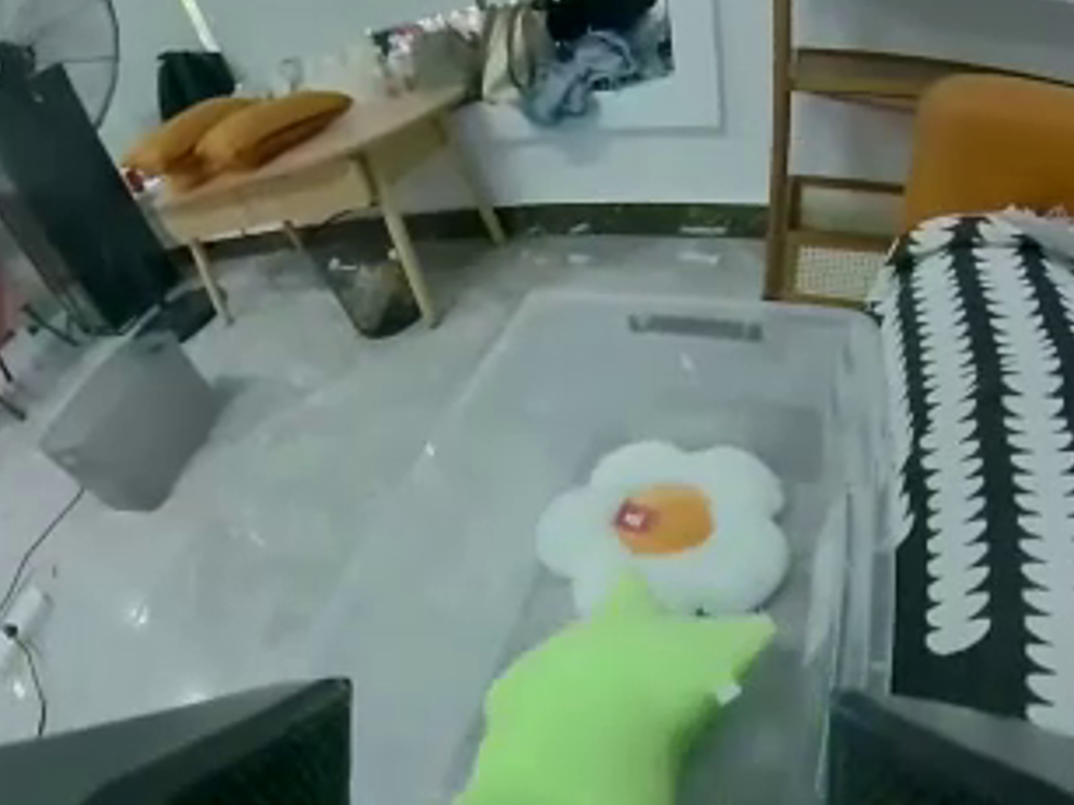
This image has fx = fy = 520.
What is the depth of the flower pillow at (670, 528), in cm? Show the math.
True span ≈ 33.9 cm
Edge pixels: (537, 528), (778, 528)
Apparent span = 778 - 537 = 241 px
Distance = focal length × true span / apparent span = 520 × 33.9 / 241 = 73.1 cm
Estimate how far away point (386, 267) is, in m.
1.218
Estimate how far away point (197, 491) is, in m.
1.016
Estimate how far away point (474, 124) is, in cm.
128.2
